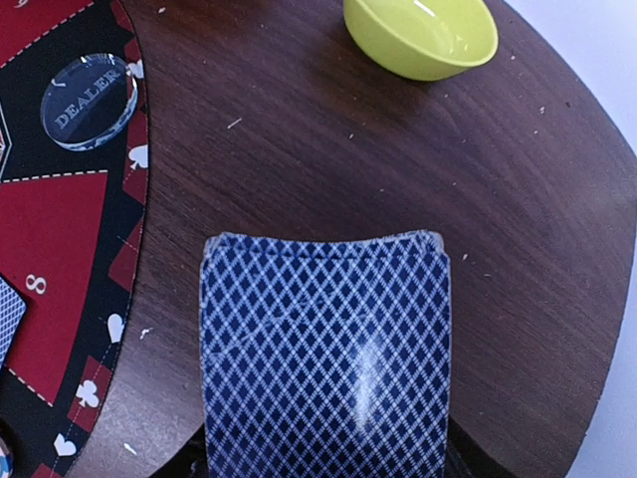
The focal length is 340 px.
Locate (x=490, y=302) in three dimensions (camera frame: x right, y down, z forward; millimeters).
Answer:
(115, 45, 210)

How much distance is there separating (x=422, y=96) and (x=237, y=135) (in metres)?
0.133

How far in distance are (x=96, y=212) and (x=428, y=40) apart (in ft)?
0.818

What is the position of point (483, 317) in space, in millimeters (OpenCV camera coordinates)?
(108, 55, 207)

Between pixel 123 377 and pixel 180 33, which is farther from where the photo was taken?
pixel 180 33

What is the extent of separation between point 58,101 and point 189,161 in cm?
9.5

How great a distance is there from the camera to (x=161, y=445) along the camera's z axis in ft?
0.469

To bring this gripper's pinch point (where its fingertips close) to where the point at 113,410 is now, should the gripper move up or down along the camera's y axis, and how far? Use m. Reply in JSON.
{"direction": "down", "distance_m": 0.038}

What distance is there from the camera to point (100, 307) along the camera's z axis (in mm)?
144

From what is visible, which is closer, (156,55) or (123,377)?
(123,377)

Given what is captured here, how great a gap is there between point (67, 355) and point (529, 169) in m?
0.344

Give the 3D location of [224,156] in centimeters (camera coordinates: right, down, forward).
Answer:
(-5.4, -4.3, 17.6)

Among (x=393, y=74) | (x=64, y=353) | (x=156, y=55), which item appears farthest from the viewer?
(x=393, y=74)

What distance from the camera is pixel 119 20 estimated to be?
16.6 centimetres

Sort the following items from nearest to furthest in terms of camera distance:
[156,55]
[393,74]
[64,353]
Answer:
[64,353]
[156,55]
[393,74]

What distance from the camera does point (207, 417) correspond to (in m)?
0.061

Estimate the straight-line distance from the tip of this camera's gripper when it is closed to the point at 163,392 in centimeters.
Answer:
10.5

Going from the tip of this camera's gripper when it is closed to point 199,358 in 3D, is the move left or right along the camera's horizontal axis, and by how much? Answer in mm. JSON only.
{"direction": "left", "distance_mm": 65}

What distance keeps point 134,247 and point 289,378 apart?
0.127 metres

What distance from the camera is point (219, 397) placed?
63 millimetres

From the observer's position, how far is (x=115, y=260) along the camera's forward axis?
15.0 centimetres

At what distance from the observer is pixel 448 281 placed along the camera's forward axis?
72 mm

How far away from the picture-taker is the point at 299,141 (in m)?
0.189

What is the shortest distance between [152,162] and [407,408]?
6.60 inches

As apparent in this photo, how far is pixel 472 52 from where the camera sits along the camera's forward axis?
197 millimetres

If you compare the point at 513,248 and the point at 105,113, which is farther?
the point at 513,248

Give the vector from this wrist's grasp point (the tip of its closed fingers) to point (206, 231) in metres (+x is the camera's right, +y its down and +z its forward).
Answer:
(-0.062, -0.057, 0.076)
